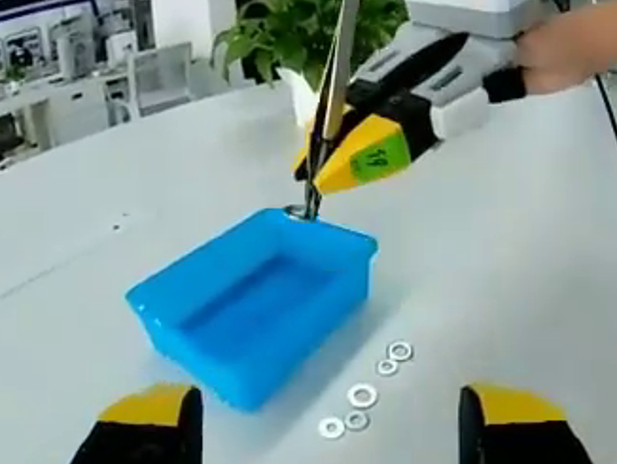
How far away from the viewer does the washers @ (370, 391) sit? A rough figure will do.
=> That's 25 cm.
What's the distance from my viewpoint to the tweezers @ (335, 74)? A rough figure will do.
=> It's 19 cm away.
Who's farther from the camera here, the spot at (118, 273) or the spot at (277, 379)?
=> Looks like the spot at (118, 273).
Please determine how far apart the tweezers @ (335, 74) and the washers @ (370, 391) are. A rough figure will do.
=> Roughly 20 cm in a straight line.
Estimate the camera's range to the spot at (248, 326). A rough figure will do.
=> 31 cm from the camera.
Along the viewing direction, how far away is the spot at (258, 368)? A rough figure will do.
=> Looks like 23 cm.
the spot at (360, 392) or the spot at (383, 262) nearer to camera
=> The nearer one is the spot at (360, 392).
